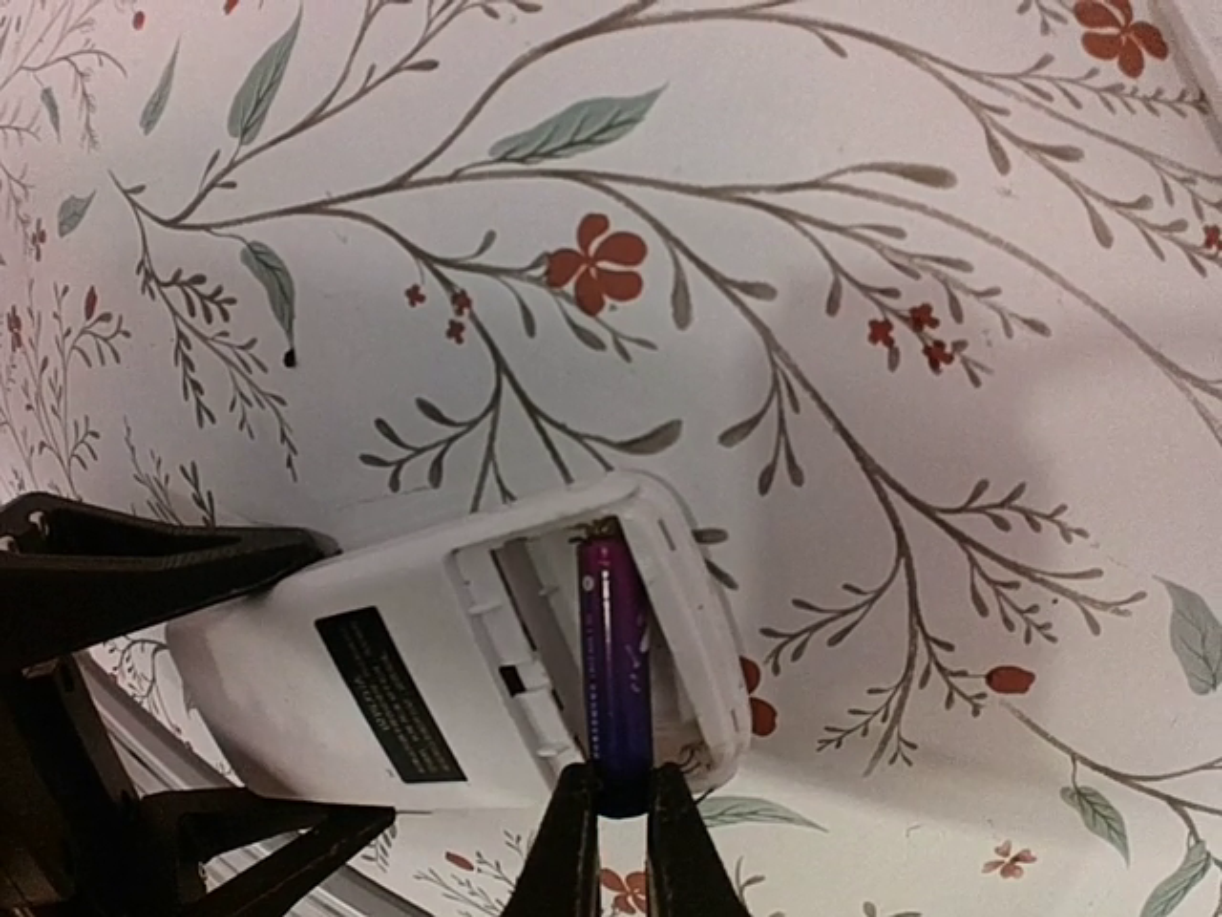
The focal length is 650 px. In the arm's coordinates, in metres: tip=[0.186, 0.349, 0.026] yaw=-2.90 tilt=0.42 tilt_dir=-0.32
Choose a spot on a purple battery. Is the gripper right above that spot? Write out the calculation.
Purple battery: at (617, 711)
Going straight down, the gripper lands at: (622, 788)
Gap right in the image: about -0.001 m
Gap up in the image: about 0.015 m
Image right, in the arm's axes = (cos(yaw), sin(yaw)) = (cos(-2.90), sin(-2.90)) = (-0.971, -0.239)
Image up, in the arm's axes = (-sin(yaw), cos(yaw)) = (0.239, -0.971)
Move = gap right * image right + gap up * image up = -0.001 * (-0.971, -0.239) + 0.015 * (0.239, -0.971) = (0.005, -0.014) m
Goal = tip + move = (0.186, 0.349) + (0.005, -0.014) = (0.191, 0.335) m
Length of the move = sqrt(0.005^2 + (-0.014)^2) = 0.015 m
Lined up (within 0.02 m)? 0.015 < 0.02, so yes
